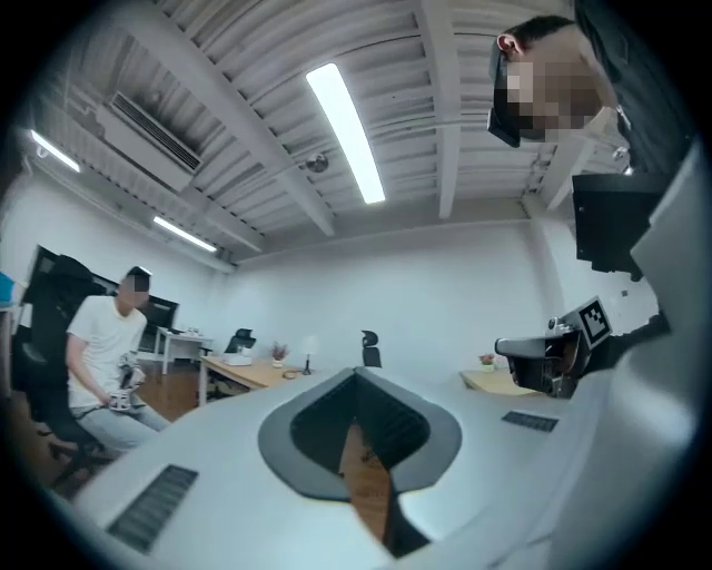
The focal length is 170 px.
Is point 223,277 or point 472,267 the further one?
point 223,277

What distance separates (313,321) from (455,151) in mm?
4491

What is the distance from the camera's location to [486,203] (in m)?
3.209

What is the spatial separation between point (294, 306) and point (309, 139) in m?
3.827

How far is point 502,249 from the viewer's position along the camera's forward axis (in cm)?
304.5

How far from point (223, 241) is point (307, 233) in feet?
12.172

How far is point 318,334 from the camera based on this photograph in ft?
12.859

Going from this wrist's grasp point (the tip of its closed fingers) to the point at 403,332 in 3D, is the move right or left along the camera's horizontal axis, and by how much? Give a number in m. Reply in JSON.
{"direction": "right", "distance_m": 0.909}

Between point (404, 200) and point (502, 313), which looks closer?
point (502, 313)

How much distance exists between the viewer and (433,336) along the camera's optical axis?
314.8cm

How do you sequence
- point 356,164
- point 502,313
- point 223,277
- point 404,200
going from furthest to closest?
point 223,277, point 404,200, point 502,313, point 356,164

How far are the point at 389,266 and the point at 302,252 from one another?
2.616 m

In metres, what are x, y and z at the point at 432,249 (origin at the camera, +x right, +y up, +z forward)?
(1.649, 0.823, 3.566)

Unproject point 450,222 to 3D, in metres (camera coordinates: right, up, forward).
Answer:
(2.058, 1.458, 3.396)

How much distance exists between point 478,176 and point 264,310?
6.507 meters

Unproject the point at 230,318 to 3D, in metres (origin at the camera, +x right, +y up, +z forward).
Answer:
(-4.591, -1.171, 5.103)

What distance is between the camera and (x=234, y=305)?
5.190 metres

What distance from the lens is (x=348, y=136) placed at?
1552mm

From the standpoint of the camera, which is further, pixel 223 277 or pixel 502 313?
pixel 223 277

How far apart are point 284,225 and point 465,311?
5.375m

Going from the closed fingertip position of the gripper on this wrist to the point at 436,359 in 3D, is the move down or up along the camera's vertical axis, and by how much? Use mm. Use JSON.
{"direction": "down", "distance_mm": 1399}

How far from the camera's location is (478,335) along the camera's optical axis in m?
2.864

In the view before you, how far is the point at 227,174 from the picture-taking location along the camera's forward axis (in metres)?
2.769

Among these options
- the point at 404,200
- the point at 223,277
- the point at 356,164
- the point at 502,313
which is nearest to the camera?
the point at 356,164

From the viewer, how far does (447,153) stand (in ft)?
6.684

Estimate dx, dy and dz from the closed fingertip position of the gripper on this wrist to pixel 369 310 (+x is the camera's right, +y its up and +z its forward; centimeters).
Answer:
(23.3, -47.5, 358.0)

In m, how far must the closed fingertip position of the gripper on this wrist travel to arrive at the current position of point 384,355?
3.567
